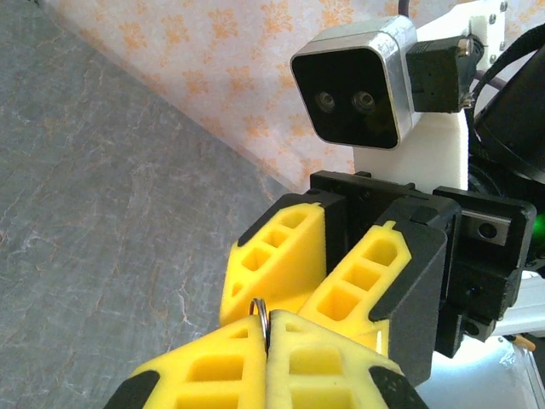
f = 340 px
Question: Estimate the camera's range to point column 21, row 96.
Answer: approx. 46 centimetres

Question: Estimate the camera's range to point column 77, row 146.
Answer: approx. 46 centimetres

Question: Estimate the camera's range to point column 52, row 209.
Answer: approx. 39 centimetres

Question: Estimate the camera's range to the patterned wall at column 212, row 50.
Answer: approx. 60 centimetres

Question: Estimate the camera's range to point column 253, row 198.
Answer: approx. 59 centimetres

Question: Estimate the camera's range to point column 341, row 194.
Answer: approx. 15 centimetres

